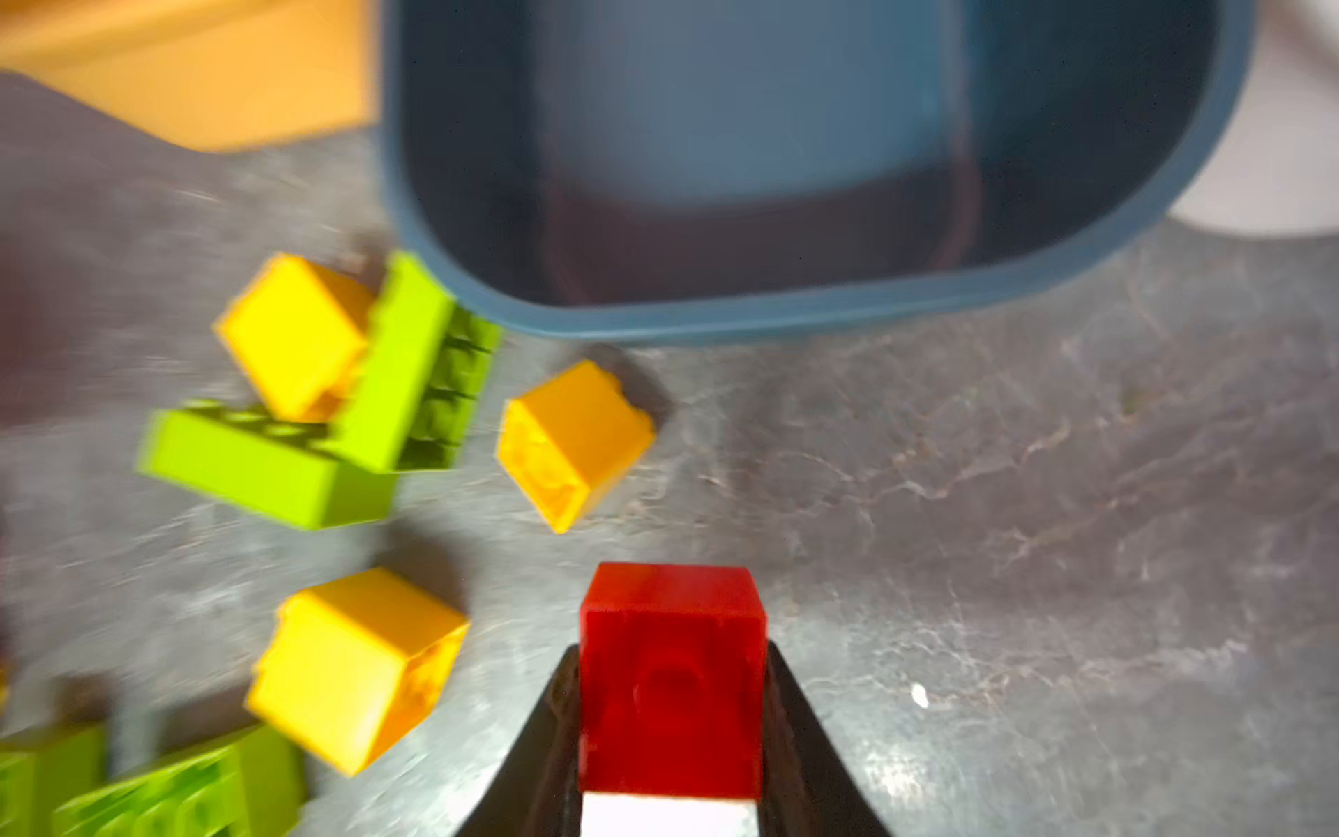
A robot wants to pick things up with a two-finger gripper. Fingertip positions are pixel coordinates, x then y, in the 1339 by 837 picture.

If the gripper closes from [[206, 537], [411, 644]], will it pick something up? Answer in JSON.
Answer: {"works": false, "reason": "finger_hits_object"}

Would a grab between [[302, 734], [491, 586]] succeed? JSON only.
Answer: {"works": true}

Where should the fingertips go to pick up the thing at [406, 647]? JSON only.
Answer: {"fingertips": [[283, 581], [499, 713]]}

